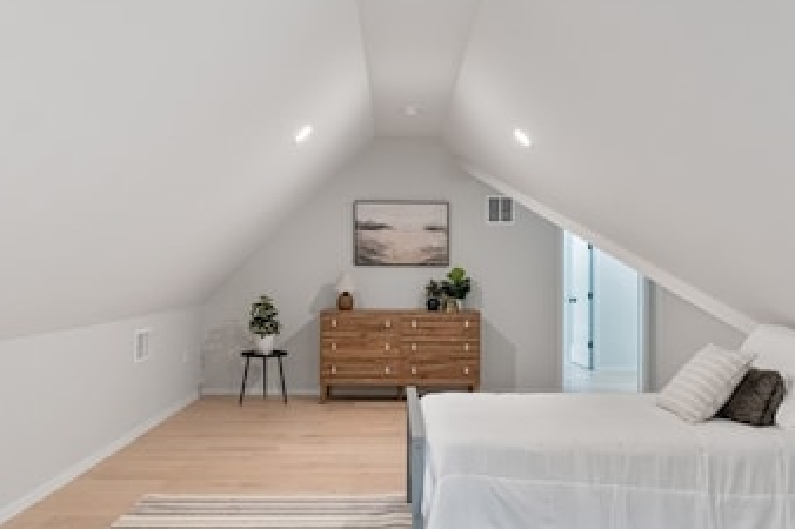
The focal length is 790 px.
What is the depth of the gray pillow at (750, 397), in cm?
312.3
